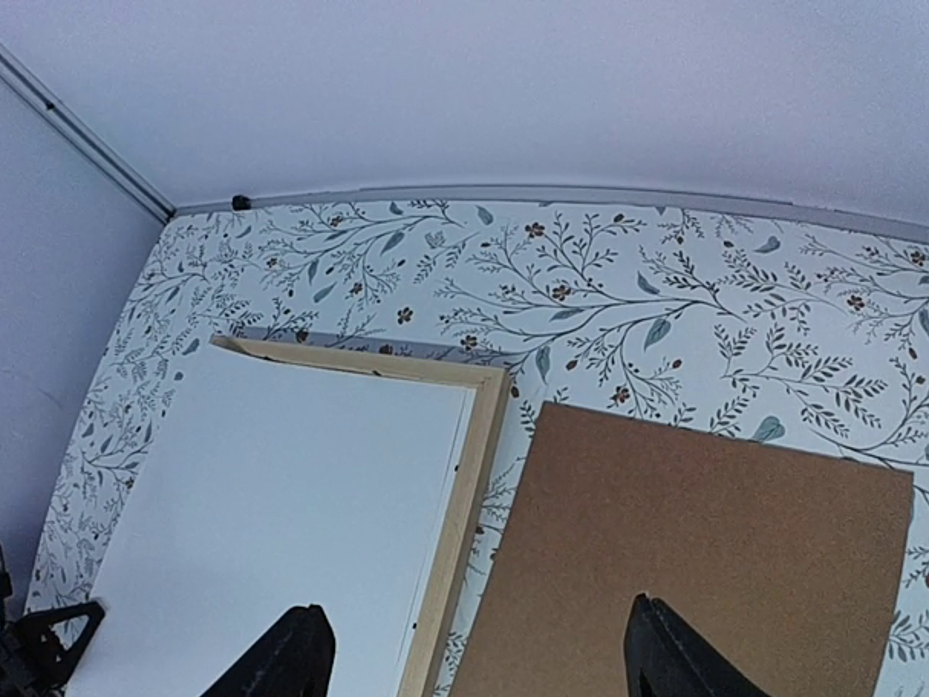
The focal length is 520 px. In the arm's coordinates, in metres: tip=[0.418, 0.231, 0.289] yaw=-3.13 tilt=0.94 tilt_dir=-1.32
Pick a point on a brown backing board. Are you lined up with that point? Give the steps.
Brown backing board: pixel (769, 544)
Where the gripper would land if lowered straight down: (598, 605)
Offset right in the picture ≈ 0.125 m
Offset up in the picture ≈ 0.026 m
Picture right, in the arm's axes = (cos(yaw), sin(yaw)) = (cos(-3.13), sin(-3.13)) = (-1.000, -0.012)
Picture up, in the arm's axes = (-sin(yaw), cos(yaw)) = (0.012, -1.000)
Move = offset right × picture right + offset up × picture up = 0.125 × (-1.000, -0.012) + 0.026 × (0.012, -1.000) = (-0.125, -0.028) m
New position = tip + move = (0.418, 0.231) + (-0.125, -0.028) = (0.293, 0.203) m
Distance to move = √((-0.125)² + (-0.028)²) = 0.128 m
Lined up (within 0.02 m)? 0.128 ≥ 0.02, so no
